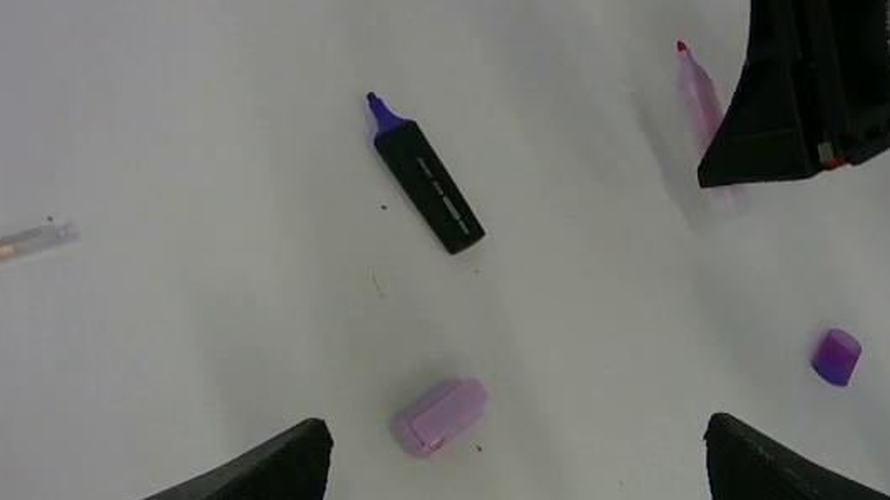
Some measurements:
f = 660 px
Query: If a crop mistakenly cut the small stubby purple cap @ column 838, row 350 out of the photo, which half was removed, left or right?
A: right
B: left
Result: A
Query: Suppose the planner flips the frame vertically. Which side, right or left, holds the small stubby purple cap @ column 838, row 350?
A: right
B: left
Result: A
